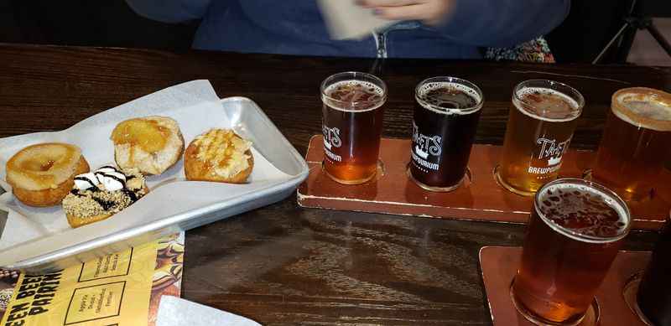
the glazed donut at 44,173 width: 64 mm
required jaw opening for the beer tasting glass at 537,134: 53 mm
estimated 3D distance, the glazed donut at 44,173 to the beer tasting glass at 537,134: 400 mm
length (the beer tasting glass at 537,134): 96 mm
